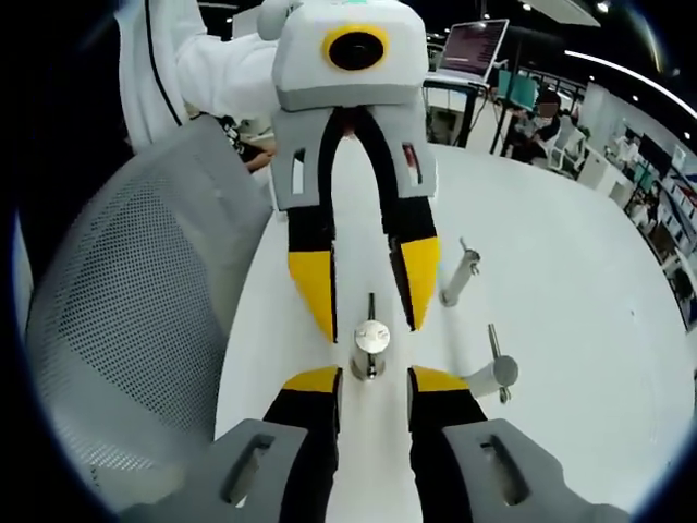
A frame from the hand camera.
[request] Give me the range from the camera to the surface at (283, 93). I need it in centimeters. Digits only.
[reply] 8.4
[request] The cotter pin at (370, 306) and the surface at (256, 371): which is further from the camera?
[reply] cotter pin at (370, 306)
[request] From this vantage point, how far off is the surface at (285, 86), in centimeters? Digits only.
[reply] 8.0
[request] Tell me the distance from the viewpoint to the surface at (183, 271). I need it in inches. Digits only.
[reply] 6.5
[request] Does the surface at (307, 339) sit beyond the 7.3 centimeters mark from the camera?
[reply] Yes.
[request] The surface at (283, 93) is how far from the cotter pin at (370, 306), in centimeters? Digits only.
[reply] 17.3
